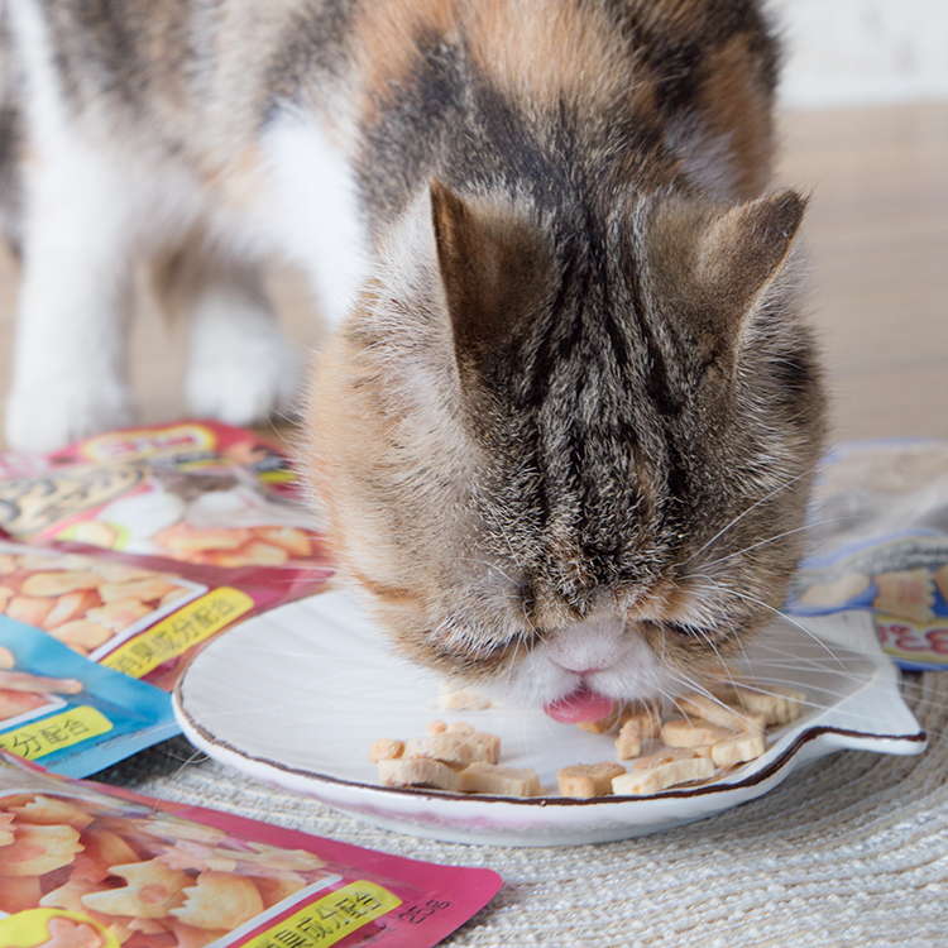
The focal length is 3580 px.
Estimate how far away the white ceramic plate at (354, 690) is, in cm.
71.0
